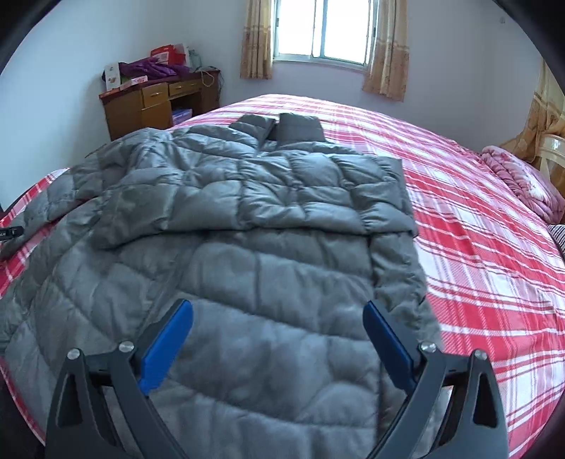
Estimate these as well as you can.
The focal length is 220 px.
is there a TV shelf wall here No
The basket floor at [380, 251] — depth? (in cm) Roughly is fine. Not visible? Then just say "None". None
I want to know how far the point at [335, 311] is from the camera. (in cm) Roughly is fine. 16
